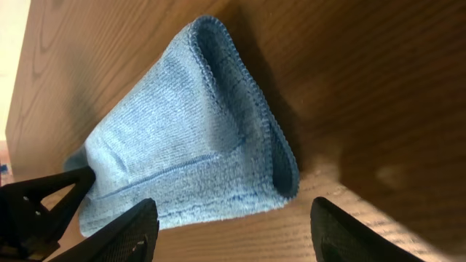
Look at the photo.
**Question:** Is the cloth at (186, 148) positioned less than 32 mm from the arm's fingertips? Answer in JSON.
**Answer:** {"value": false}

